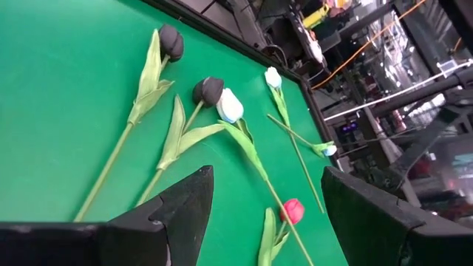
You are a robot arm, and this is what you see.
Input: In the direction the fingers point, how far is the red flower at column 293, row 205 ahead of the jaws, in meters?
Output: 0.20 m
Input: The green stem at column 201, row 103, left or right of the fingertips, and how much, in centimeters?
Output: 6 cm left
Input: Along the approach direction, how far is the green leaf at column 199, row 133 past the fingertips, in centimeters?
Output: 15 cm
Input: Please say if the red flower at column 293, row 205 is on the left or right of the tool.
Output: Right
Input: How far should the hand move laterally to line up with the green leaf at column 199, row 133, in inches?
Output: 2 in left
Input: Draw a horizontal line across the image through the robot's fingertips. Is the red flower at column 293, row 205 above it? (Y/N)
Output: N
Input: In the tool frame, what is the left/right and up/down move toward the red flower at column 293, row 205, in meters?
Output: 0.07 m right and 0.16 m down
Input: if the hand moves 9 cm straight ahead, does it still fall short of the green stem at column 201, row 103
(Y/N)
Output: Y
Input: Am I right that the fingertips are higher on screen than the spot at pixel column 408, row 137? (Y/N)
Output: N
